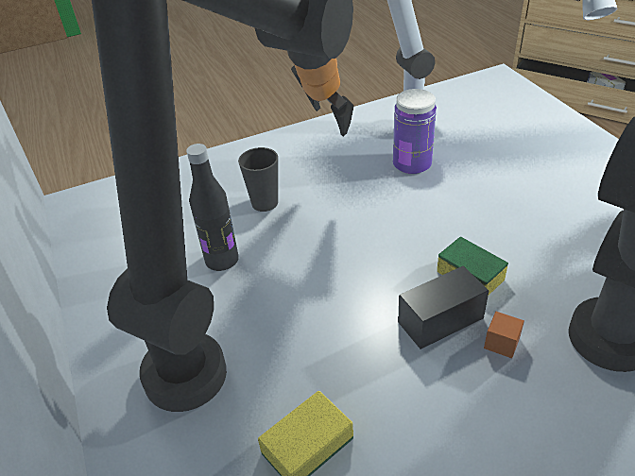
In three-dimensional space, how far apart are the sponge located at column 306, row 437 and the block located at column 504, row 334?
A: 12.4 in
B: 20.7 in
A
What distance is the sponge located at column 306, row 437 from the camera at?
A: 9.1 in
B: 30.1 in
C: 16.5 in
B
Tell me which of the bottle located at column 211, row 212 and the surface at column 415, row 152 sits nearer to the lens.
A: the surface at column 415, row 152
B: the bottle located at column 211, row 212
B
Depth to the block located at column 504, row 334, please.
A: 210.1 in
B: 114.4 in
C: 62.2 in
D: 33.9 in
D
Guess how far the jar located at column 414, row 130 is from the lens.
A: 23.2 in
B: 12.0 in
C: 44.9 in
C
